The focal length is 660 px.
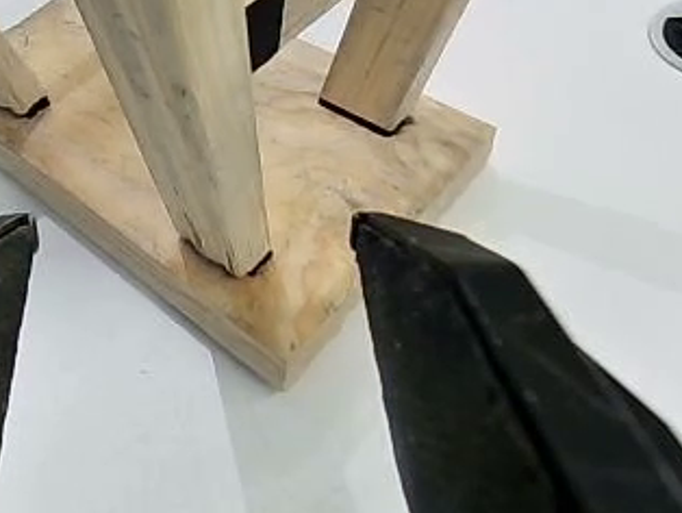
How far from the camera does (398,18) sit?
235mm

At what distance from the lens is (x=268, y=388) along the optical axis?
0.250 metres

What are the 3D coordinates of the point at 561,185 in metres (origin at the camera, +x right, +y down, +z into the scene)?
(0.092, -0.031, 0.307)

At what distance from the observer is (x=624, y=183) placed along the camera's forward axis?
308mm

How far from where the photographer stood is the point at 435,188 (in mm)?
269

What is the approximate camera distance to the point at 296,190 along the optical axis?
0.850 feet

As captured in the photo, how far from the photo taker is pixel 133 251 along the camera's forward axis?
245 mm

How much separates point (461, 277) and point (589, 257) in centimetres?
23.1

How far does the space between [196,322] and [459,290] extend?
0.191m

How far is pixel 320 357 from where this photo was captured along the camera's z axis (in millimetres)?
255

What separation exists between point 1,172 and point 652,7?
1.097 feet

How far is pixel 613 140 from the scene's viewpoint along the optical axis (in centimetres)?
31.9

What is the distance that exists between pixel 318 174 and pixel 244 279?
0.185ft

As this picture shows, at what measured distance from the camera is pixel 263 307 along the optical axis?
233 mm

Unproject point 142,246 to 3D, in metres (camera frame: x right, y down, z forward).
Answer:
(-0.074, -0.003, 0.239)

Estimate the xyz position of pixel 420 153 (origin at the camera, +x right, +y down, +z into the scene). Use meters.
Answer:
(0.031, -0.042, 0.276)
